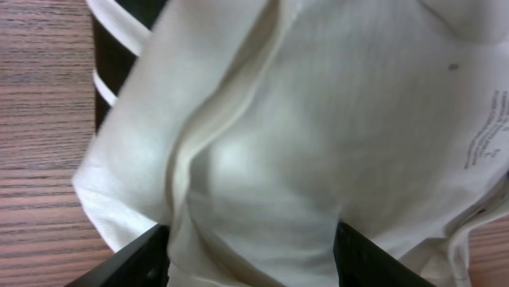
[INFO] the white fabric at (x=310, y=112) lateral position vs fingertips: 1.8 centimetres to the right
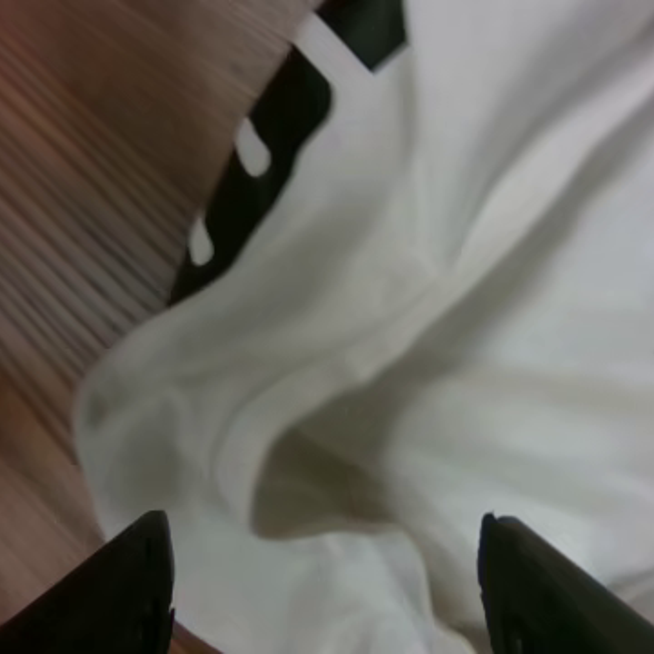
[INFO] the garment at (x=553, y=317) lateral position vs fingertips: 4.4 centimetres to the right
